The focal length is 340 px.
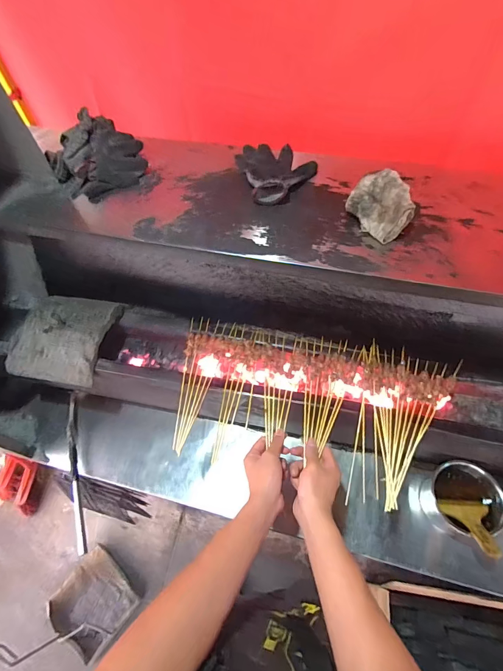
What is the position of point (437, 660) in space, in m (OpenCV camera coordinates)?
(0.570, 0.998, 1.041)

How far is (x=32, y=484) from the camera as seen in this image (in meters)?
1.433

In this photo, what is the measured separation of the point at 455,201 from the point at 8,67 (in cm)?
131.4

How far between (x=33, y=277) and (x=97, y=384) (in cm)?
29.4

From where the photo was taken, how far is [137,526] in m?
1.360

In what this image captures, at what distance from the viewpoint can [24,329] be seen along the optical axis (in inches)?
30.07

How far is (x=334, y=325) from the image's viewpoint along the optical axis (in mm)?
869

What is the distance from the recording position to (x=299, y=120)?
3.554 ft

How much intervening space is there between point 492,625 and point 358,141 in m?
1.592

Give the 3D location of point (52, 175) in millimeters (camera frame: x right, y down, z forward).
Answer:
(-428, -345, 729)

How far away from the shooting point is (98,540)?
136.9 cm

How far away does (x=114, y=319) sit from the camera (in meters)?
0.782

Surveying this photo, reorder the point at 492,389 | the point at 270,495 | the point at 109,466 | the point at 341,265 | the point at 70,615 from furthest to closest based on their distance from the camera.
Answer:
the point at 70,615 > the point at 109,466 > the point at 492,389 > the point at 341,265 > the point at 270,495

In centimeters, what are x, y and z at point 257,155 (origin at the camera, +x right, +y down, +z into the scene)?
(1.3, -39.6, 74.8)

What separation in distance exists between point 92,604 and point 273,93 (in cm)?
187.8

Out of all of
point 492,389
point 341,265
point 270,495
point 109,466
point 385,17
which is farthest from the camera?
point 385,17

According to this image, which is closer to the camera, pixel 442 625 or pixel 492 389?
pixel 492 389

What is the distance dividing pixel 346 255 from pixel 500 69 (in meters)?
0.758

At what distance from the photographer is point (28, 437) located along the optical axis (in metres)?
0.846

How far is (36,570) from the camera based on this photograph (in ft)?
4.274

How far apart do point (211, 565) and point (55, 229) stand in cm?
73.2

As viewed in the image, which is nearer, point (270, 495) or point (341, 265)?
point (270, 495)

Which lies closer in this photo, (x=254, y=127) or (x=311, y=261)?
(x=311, y=261)
